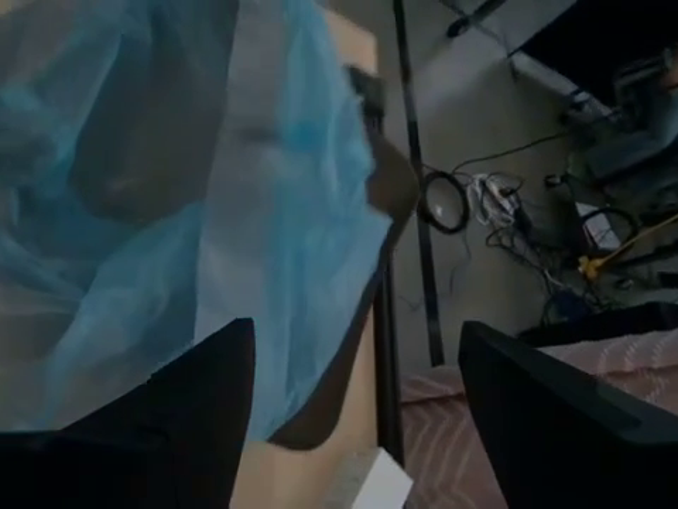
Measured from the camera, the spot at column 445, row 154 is 7 feet away.
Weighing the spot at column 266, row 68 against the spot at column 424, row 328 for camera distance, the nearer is the spot at column 266, row 68.
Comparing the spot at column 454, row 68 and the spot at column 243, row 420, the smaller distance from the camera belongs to the spot at column 243, row 420.
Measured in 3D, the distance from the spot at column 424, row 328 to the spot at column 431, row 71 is 5 feet.
